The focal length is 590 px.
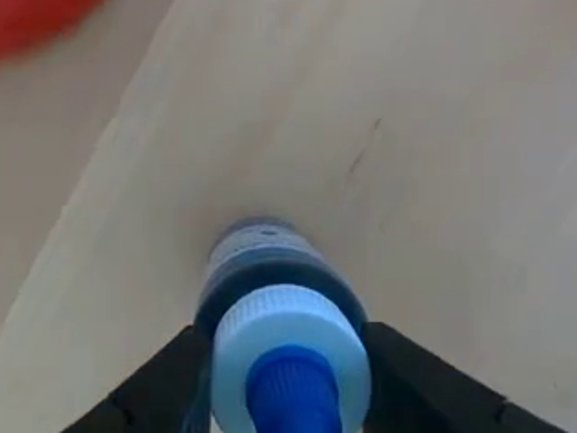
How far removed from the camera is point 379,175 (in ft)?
0.630

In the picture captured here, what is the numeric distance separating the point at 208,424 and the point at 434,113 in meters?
0.134

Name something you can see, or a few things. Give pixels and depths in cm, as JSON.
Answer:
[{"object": "blue food coloring bottle", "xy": [284, 361], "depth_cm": 8.9}]

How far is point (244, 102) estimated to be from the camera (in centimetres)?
18.5

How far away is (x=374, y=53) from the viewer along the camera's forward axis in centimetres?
18.9

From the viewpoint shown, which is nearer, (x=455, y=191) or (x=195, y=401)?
(x=195, y=401)

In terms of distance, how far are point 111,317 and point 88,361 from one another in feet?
0.055

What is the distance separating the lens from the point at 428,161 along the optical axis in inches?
7.62

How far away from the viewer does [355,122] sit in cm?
19.0

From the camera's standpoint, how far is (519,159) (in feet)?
0.647

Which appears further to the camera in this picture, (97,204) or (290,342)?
(97,204)

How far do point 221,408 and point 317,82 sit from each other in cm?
12.1

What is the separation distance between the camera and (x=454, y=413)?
7.2 centimetres

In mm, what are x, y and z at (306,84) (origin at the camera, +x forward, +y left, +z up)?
(187, -5, 41)

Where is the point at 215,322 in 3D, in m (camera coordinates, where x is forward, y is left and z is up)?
(0.102, 0.013, -0.019)

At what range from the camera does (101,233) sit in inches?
7.14

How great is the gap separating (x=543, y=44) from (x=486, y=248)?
6.5 centimetres

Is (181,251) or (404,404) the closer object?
(404,404)
